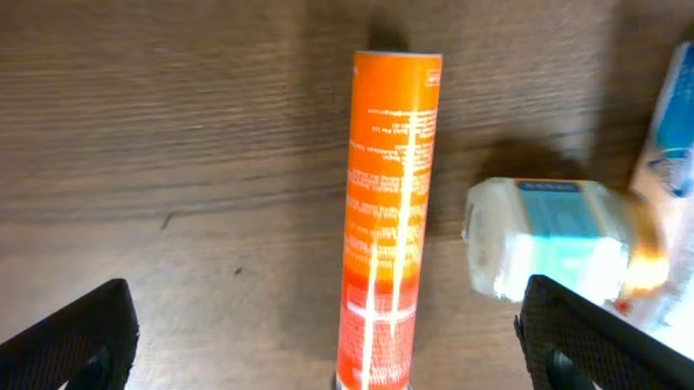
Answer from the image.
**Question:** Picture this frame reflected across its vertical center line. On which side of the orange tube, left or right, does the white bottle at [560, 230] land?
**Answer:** left

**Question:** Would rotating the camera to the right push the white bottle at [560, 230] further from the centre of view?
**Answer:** no

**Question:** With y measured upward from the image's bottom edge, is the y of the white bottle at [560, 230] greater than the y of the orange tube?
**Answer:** no

